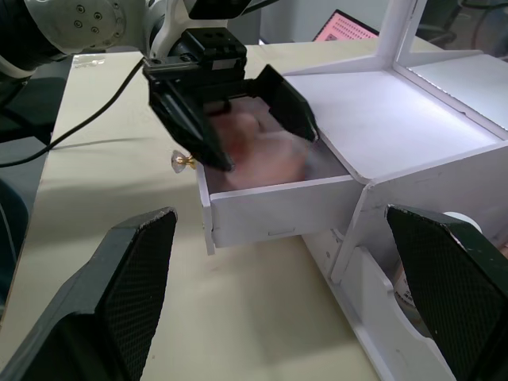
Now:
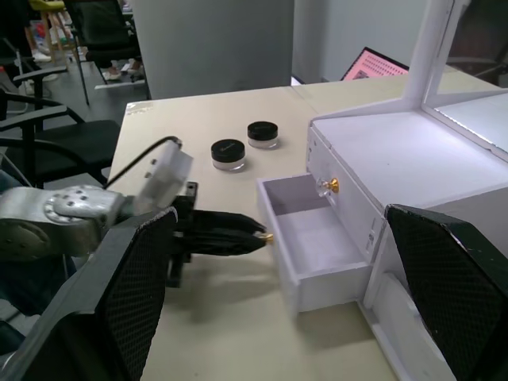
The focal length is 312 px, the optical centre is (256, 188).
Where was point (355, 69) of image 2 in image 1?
[326, 32]
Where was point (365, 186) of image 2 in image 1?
[338, 148]
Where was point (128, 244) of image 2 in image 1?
on the gripper
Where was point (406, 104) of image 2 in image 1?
[378, 62]
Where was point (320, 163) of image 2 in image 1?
hidden
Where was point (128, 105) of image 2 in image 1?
[75, 57]
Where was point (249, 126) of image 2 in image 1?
hidden
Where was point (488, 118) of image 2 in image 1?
[464, 81]
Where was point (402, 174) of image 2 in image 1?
[377, 136]
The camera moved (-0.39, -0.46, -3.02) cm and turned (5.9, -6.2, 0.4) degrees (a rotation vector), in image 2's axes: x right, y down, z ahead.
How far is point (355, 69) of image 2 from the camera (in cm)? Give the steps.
Same point in image 1: (326, 32)
Lens distortion: small
Without the rotation = (326, 32) rotated by (-5.9, 6.2, -0.4) degrees = (357, 66)
Shift in y = 66 − 69 = -3 px, too small to triangulate
Estimated depth ≈ 124.6 cm
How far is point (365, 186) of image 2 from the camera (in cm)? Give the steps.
Same point in image 1: (338, 148)
Lens distortion: small
Without the rotation = (338, 148) rotated by (-5.9, 6.2, -0.4) degrees = (374, 179)
Shift in x = 374 − 365 = 9 px, too small to triangulate
Estimated depth ≈ 24.5 cm
